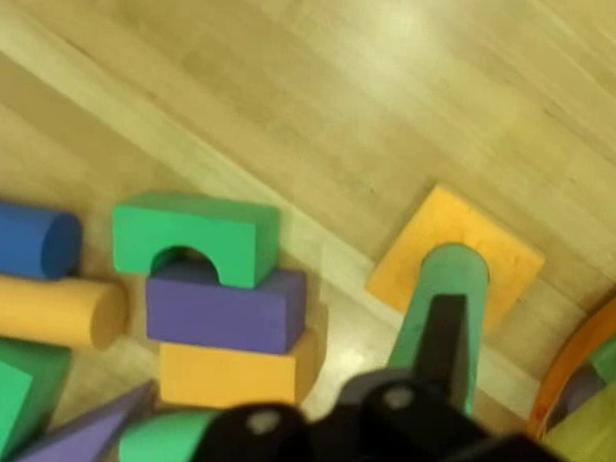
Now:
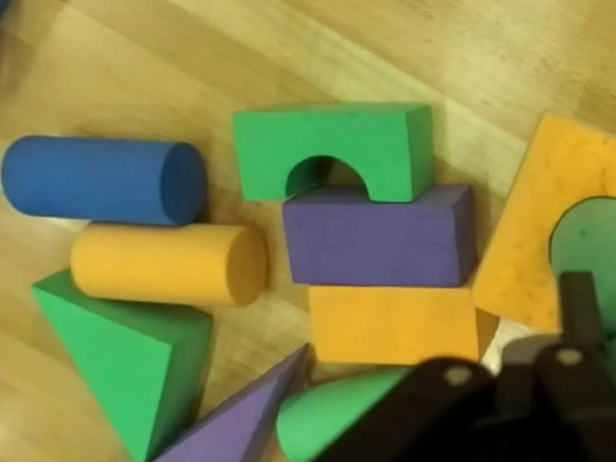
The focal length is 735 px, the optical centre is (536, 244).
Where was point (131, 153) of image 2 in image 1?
[19, 217]
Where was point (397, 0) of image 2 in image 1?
[261, 128]
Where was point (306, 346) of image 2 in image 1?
[152, 381]
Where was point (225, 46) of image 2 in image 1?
[113, 139]
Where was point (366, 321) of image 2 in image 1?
[205, 374]
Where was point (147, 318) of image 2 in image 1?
[13, 350]
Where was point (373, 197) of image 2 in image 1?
[222, 282]
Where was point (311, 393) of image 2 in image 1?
[152, 422]
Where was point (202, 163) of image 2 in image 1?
[80, 228]
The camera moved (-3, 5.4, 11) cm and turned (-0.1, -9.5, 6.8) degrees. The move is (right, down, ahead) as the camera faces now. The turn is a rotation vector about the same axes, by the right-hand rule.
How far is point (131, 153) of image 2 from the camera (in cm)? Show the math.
Match in image 1: (19, 217)
Lens distortion: small
Corrected for the turn = (19, 217) rotated by (0.1, 9.5, -6.8) degrees = (184, 267)
Shift in y = 267 - 153 = 114 px
Pixels from centre = 267 - 244 = 23 px
Depth = (focal length * move down - pixels from centre * move ahead) / shift = (735 * 5.4 - 23 * 11) / 114 = (3969 - 253) / 114 = 3716 / 114 = 32.6 cm
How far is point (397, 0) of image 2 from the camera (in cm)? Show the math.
Match in image 1: (261, 128)
Lens distortion: small
Corrected for the turn = (261, 128) rotated by (0.1, 9.5, -6.8) degrees = (382, 157)
Shift in y = 157 - 0 = 157 px
Pixels from centre = 157 - 244 = -87 px
Depth = (focal length * move down - pixels from centre * move ahead) / shift = (735 * 5.4 - (-87) * 11) / 157 = (3969 - (-957)) / 157 = 4926 / 157 = 31.4 cm
